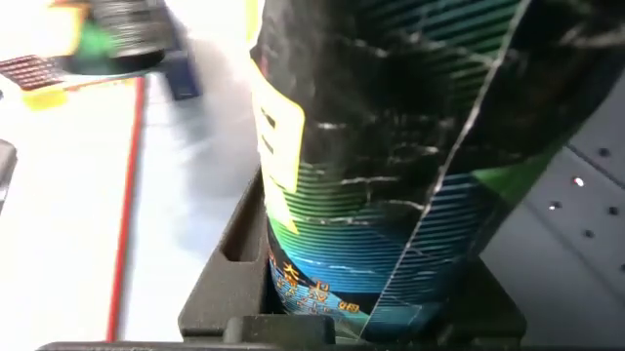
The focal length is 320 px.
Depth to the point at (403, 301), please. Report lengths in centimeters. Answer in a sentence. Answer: In camera coordinates, the point at (403, 301) has a depth of 6.4cm.
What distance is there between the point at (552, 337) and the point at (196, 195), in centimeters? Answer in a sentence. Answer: The point at (552, 337) and the point at (196, 195) sit about 26.9cm from each other.
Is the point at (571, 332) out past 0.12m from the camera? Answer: Yes
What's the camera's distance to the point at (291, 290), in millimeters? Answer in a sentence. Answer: In camera coordinates, the point at (291, 290) has a depth of 70mm.
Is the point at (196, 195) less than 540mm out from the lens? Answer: Yes
